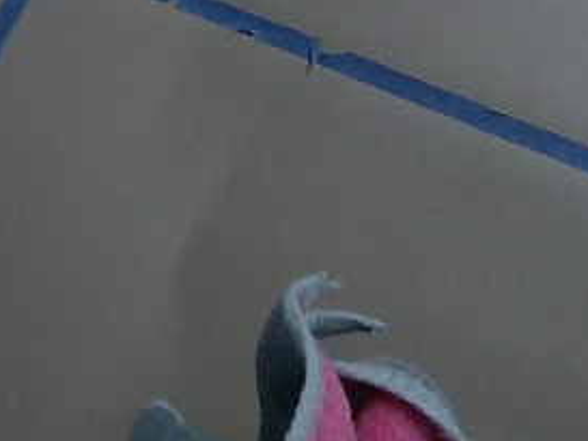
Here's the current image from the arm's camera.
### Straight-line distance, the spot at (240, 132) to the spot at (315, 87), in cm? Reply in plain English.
Best guess: 3.6 cm.

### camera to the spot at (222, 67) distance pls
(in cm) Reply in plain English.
About 41.2 cm.

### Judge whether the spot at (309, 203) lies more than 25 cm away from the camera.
yes

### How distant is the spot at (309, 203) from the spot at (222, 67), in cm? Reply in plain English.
Estimated: 6.8 cm.

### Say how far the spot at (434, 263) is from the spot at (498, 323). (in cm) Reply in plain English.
Somewhere around 3.4 cm.

